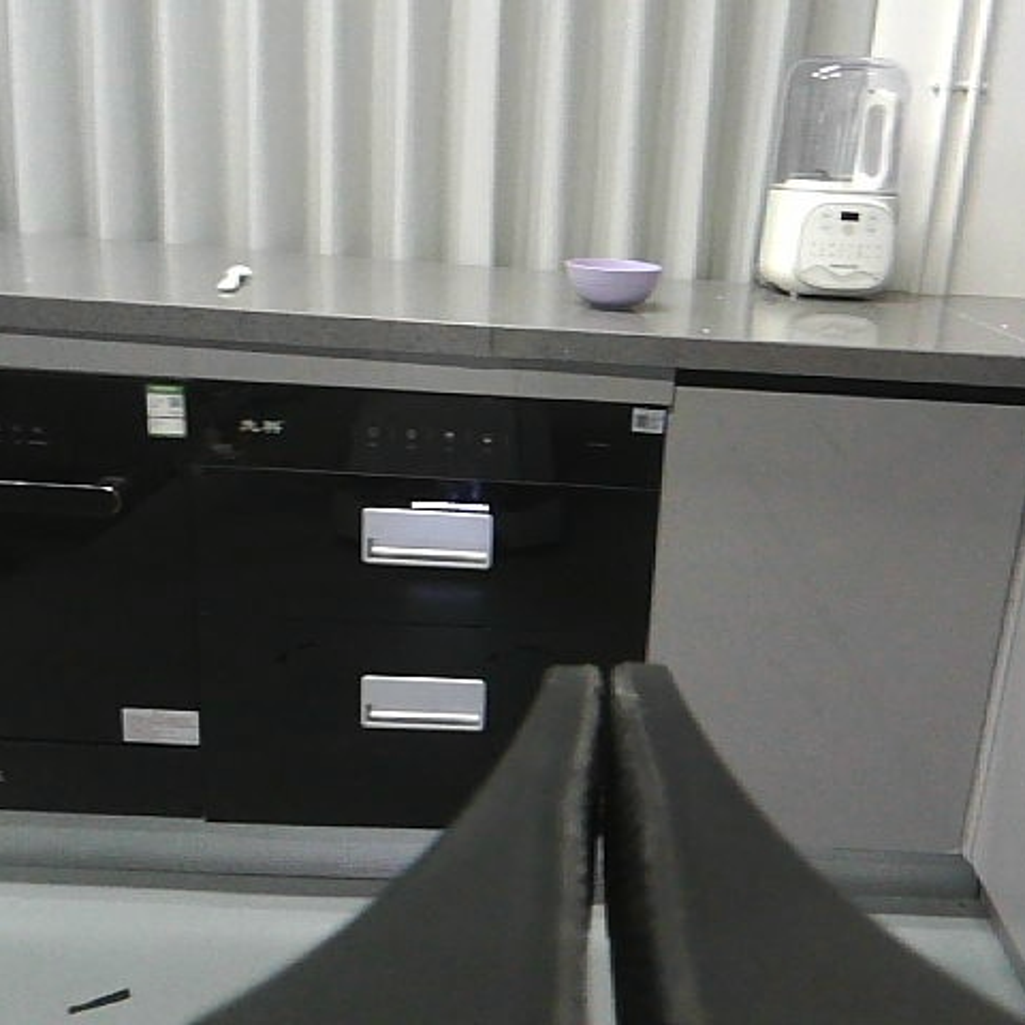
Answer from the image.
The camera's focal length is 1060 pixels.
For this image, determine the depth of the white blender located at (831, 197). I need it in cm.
164.4
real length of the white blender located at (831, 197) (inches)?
14.2
